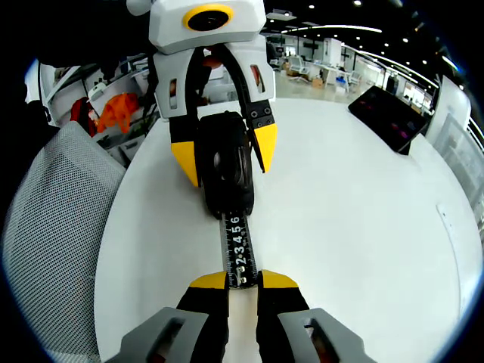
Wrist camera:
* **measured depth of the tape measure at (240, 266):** 118mm.
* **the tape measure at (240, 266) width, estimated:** 23mm.
